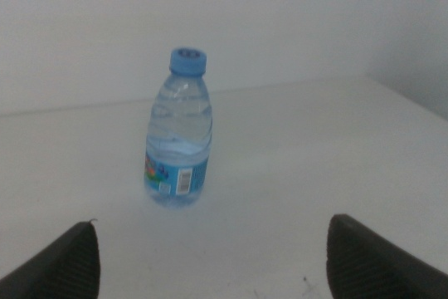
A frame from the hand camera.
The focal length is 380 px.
Does the extended centerline of the gripper come within 20 millimetres of the bottle? Answer yes or no.
no
